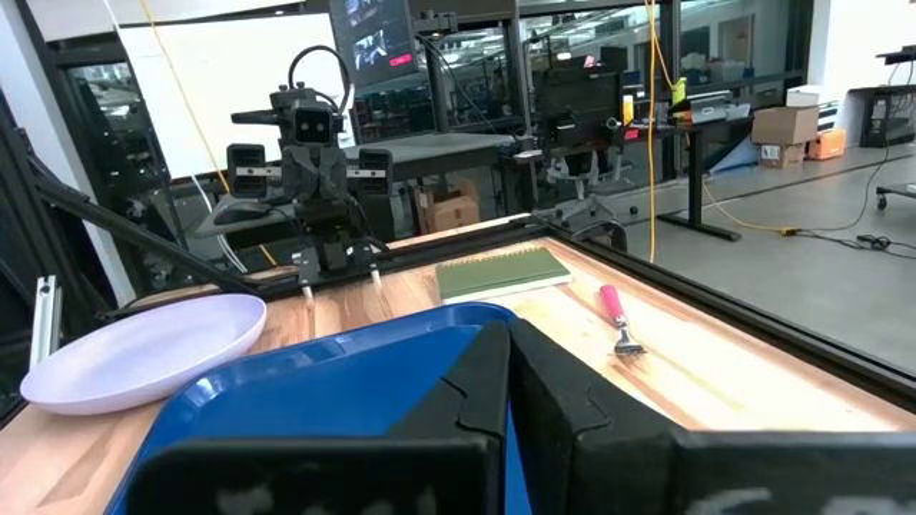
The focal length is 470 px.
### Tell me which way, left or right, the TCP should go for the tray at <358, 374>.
Left.

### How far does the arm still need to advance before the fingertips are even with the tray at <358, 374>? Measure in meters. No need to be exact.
About 0.30 m.

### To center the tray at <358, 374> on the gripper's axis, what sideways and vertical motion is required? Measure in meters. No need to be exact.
Left by 0.12 m, down by 0.22 m.

